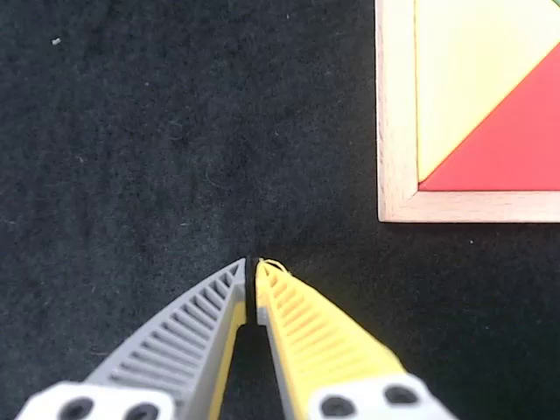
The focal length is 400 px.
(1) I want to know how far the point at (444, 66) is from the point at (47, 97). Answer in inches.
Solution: 5.0 in
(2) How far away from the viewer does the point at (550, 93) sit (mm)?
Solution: 122 mm
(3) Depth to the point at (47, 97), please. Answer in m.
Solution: 0.131 m
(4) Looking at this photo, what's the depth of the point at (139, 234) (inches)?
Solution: 5.1 in
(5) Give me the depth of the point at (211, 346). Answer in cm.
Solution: 8.8 cm
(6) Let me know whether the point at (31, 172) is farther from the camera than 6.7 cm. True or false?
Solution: true
